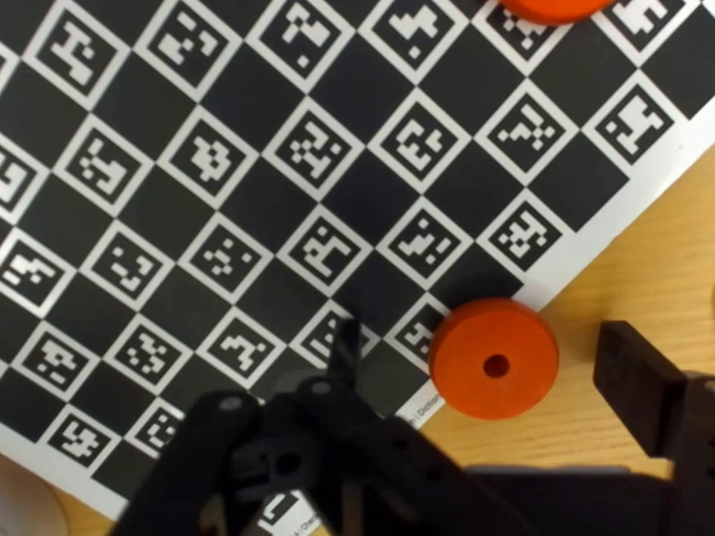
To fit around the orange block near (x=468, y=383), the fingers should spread 0.04 meters.
